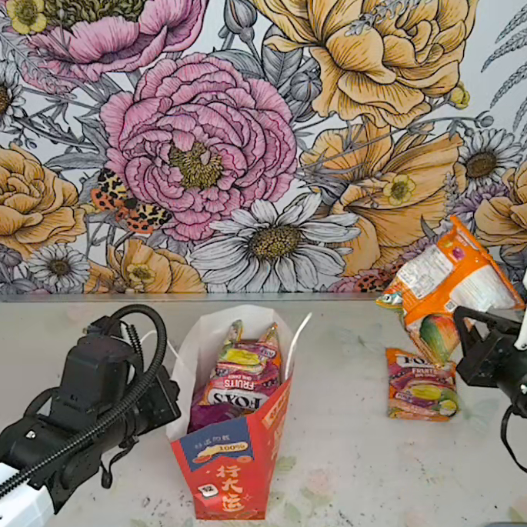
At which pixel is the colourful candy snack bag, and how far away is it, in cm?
(246, 371), 85.7 cm
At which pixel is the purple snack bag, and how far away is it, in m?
(200, 414), 0.896 m
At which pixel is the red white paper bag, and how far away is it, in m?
(228, 468), 0.815 m
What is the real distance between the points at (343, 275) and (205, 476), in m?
0.613
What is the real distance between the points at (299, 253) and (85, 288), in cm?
46.8
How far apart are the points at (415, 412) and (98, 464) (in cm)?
64.3
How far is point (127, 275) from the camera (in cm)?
124.1
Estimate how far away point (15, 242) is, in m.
1.172
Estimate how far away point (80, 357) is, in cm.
56.4
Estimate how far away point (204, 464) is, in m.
0.790
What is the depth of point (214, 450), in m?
0.775
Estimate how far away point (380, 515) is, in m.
0.932
